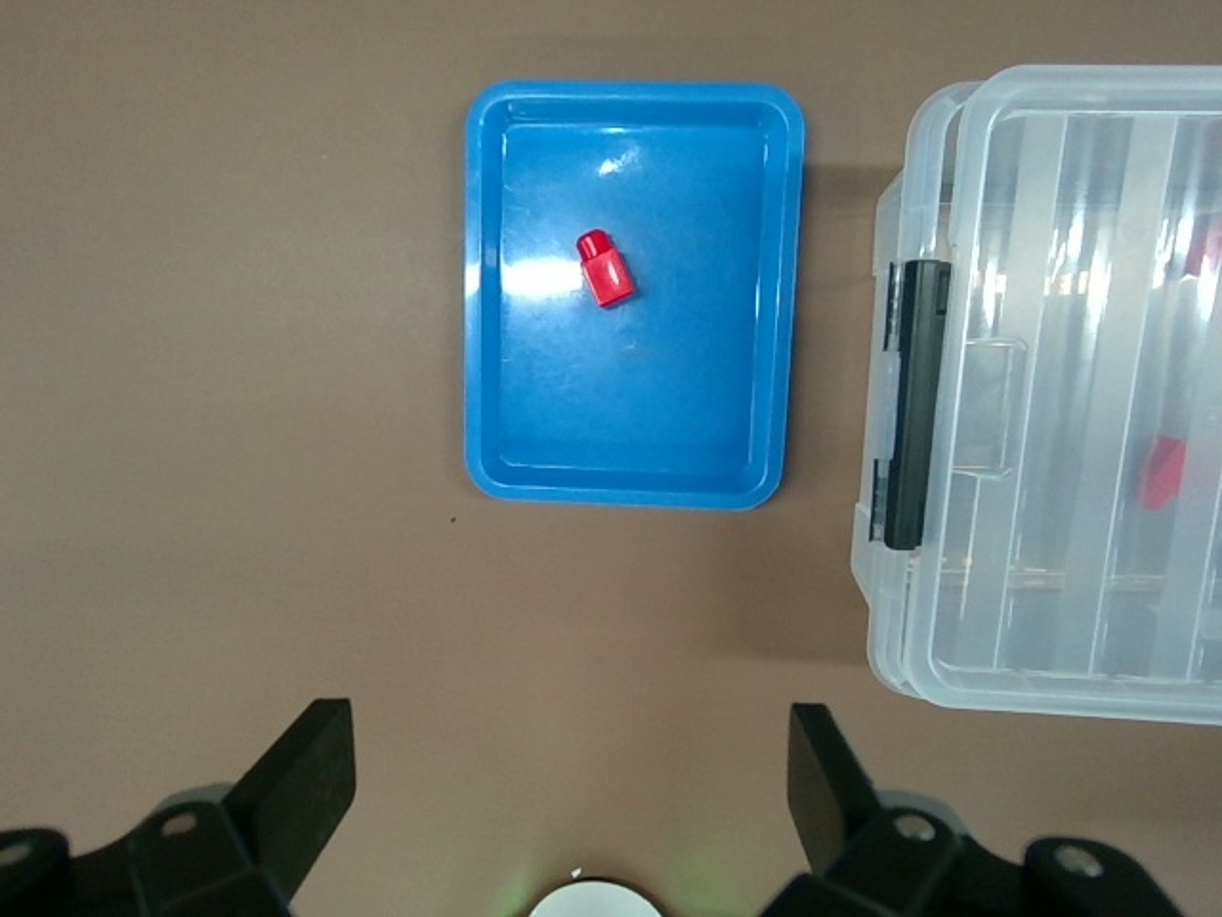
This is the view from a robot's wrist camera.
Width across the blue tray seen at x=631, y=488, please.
263 mm
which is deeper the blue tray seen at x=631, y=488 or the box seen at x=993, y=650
the blue tray
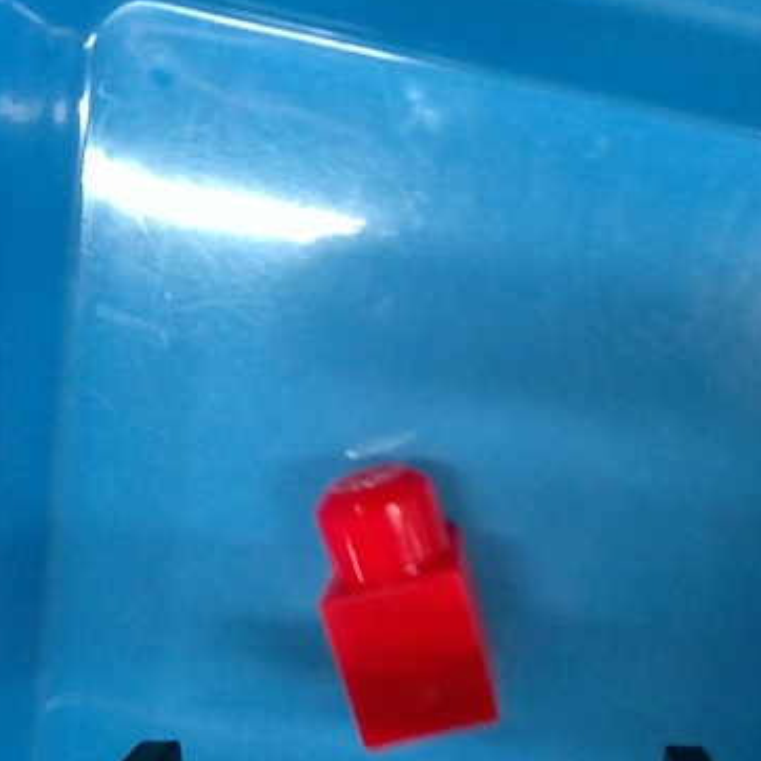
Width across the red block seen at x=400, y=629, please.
33 mm
